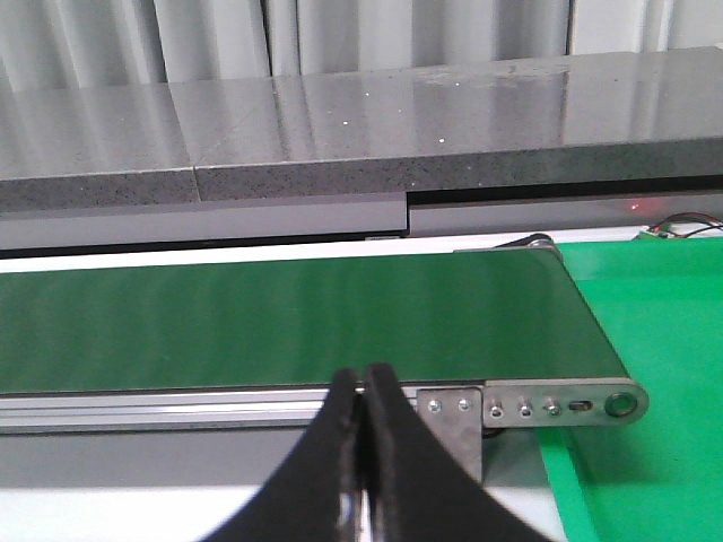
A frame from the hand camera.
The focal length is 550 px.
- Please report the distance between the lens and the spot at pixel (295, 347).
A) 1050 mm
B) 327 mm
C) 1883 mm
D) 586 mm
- B)
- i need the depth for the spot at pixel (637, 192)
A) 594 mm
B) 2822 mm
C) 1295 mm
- A)
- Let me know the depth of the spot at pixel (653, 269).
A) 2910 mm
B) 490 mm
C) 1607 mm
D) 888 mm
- B)
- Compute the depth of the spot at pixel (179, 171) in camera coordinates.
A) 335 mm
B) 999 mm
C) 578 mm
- C)
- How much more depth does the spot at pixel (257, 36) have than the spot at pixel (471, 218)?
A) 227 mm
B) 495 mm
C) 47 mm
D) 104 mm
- B)
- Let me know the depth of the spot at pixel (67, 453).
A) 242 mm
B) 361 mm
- B)
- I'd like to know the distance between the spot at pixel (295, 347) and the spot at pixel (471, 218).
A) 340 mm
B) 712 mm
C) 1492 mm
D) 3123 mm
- A)
